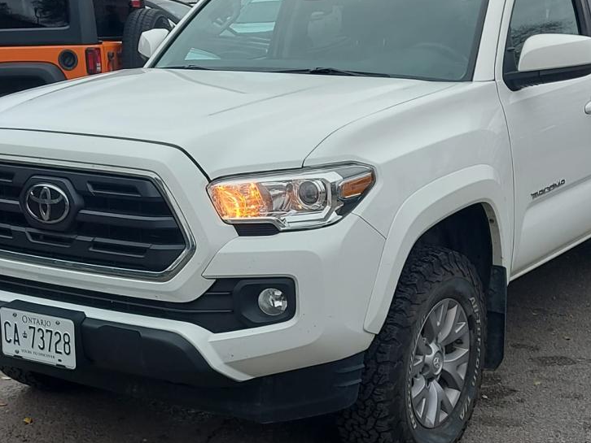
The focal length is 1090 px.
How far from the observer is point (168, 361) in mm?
3307

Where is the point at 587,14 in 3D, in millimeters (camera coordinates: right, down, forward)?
(1384, -983, 5253)

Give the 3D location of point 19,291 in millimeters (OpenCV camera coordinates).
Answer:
(-948, 240, 3716)

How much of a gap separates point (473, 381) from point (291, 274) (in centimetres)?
120

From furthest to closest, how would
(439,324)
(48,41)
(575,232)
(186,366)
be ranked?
(48,41) → (575,232) → (439,324) → (186,366)

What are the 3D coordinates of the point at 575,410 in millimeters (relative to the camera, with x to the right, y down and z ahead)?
(1167, 786, 4535)

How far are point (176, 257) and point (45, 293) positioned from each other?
580 millimetres

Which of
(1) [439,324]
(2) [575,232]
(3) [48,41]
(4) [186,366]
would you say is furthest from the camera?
(3) [48,41]

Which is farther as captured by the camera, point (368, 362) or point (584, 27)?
point (584, 27)

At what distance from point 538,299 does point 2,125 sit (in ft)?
11.3

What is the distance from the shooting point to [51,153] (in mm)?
3552

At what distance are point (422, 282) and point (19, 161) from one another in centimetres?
142

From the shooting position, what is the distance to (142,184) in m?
3.37

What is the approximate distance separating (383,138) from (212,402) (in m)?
1.02

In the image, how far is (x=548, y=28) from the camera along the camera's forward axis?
194 inches

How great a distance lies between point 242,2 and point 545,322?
2.28 meters

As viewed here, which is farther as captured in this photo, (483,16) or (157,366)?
(483,16)

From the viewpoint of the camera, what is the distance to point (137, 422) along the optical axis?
176 inches

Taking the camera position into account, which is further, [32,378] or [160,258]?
[32,378]

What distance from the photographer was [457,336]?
13.3ft

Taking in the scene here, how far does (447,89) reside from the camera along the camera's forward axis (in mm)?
4069

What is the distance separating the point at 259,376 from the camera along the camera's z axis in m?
3.40

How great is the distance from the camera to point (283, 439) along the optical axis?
4.26m
